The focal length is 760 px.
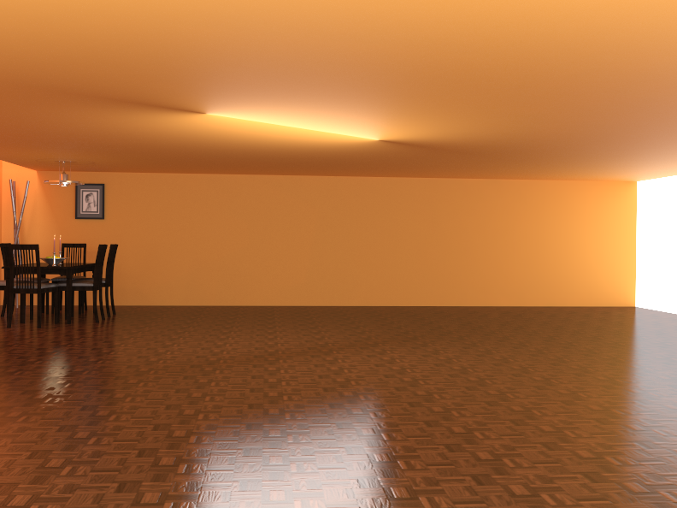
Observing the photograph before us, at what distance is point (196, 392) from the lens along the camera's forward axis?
169 inches

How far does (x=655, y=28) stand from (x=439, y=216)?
282 inches

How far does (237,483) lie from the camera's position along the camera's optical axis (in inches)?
106

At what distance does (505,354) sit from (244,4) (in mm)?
3882

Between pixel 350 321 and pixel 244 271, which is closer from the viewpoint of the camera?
pixel 350 321

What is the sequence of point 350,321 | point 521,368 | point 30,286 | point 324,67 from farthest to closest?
point 350,321
point 30,286
point 521,368
point 324,67

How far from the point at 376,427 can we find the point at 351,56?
1.72m

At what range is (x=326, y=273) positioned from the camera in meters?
10.0

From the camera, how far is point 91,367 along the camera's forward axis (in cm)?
507

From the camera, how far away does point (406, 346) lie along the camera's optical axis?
20.4ft

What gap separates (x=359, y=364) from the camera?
529cm

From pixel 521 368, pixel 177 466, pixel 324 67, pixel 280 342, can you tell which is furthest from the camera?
pixel 280 342

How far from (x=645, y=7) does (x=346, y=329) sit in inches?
198

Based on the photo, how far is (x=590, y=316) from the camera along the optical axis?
9.01m

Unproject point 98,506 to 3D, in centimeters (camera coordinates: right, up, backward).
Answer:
(-77, -81, -244)

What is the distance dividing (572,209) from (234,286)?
467cm

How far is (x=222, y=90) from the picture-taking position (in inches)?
170

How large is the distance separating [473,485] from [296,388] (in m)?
1.87

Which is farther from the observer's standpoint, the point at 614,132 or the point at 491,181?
the point at 491,181

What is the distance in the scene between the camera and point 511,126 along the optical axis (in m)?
5.55

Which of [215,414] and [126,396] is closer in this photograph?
[215,414]

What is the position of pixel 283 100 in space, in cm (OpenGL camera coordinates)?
(-34, 94, -462)

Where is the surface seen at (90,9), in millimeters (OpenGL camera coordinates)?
(-928, 912, -2822)
